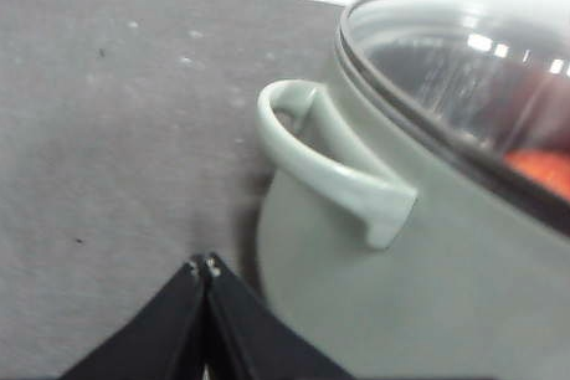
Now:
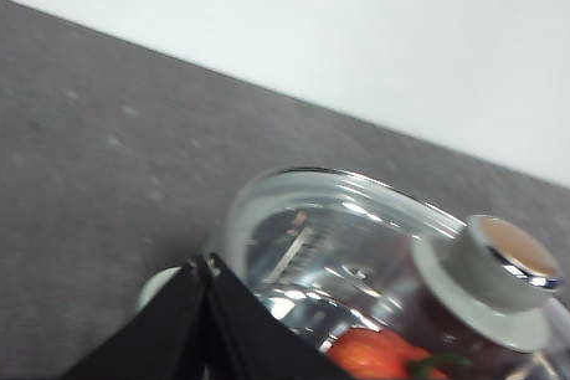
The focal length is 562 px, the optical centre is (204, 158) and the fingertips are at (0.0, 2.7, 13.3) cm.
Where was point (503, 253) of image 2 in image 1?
out of view
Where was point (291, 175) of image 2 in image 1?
[384, 4]
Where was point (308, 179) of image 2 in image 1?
[410, 11]
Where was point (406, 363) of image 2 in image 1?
out of view
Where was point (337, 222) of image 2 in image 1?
[458, 64]
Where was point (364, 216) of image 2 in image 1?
[488, 54]
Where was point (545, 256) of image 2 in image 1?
out of view
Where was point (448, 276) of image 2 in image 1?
out of view
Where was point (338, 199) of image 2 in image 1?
[456, 34]
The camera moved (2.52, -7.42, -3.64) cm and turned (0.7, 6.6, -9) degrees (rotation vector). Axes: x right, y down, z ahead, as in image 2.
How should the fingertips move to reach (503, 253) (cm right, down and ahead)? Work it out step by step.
In image 1: out of view, so can't triangulate
Depth by eye ≈ 24.3 cm
Right of the camera = (x - centre x) * depth / focal length = (503 - 204) * 24.3 / 562 = 12.9 cm
Down from the camera = (y - centre y) * depth / focal length = (253 - 158) * 24.3 / 562 = 4.1 cm
Offset = (right, down, depth) - fingertips = (12.9, 4.1, 24.3) - (0.0, 2.7, 13.3) = (12.9, 1.4, 11.0) cm
Is that point where the fingertips would close? no
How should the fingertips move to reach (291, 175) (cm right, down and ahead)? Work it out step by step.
In image 1: (384, 4)
Lens distortion: small
With the camera's turn undone = (384, 4) rotated by (-0.7, -6.6, 9) degrees = (335, 40)
Parallax in y = 40 - 175 = -135 px
Pixels from centre = 40 - 158 = -118 px
Depth = (focal length * move down - pixels from centre * move ahead) / parallax = (562 * (-7.42) - (-118) * (-3.64)) / (-135) = (-4170.04 - 429.52) / (-135) = -4599.56 / (-135) = 34.1 cm
Right of the camera = (x - centre x) * depth / focal length = (291 - 204) * 34.1 / 562 = 5.3 cm
Down from the camera = (y - centre y) * depth / focal length = (175 - 158) * 34.1 / 562 = 1.0 cm
Offset = (right, down, depth) - fingertips = (5.3, 1.0, 34.1) - (0.0, 2.7, 13.3) = (5.3, -1.7, 20.8) cm
Is that point where the fingertips would close? no
